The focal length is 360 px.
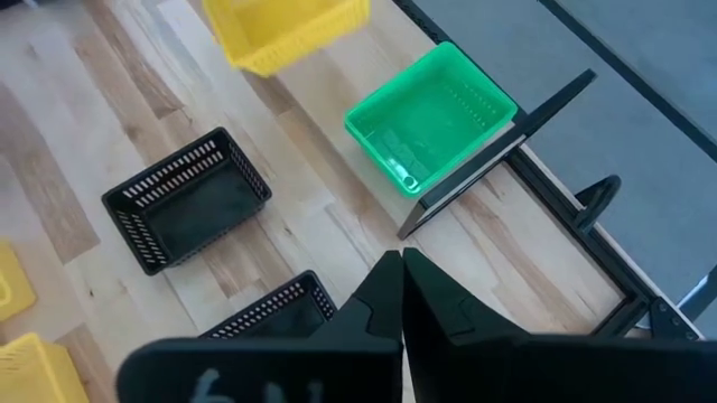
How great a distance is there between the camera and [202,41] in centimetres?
54.3

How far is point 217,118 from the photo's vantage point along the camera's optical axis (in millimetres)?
504

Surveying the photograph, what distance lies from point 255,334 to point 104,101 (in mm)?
384

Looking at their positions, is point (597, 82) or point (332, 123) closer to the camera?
point (332, 123)

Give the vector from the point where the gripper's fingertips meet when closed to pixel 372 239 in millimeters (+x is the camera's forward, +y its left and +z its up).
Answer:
(357, -1, -27)

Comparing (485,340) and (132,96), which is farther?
(132,96)

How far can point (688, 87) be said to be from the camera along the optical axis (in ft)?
5.44

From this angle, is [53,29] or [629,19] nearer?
[53,29]

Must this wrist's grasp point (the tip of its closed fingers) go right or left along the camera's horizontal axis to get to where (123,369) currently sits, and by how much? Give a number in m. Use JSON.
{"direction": "left", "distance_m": 0.034}

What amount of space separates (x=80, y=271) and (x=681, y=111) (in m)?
2.18

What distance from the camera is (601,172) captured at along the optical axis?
1.49 meters

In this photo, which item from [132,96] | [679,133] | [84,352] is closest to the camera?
[84,352]

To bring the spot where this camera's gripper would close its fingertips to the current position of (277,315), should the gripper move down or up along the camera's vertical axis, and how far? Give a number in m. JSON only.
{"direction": "down", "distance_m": 0.109}

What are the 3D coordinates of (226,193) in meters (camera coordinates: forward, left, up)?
(0.469, 0.176, 0.013)

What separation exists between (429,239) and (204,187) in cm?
29.9

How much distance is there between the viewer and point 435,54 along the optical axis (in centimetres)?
39.1

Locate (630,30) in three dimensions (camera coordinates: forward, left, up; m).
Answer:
(1.753, -1.298, 0.839)

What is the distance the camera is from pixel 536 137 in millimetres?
1521

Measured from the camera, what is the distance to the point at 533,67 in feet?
5.39

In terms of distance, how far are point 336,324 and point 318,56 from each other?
0.48 metres

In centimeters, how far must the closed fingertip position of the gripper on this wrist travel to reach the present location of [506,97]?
33.7

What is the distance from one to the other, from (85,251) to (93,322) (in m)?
0.09

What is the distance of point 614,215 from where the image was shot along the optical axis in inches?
56.09

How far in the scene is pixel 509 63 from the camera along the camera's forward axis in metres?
1.64

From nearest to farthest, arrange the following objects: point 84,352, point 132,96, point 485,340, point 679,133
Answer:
1. point 485,340
2. point 84,352
3. point 132,96
4. point 679,133

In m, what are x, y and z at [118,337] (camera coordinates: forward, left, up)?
(0.406, 0.276, -0.152)

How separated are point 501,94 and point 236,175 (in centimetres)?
33.5
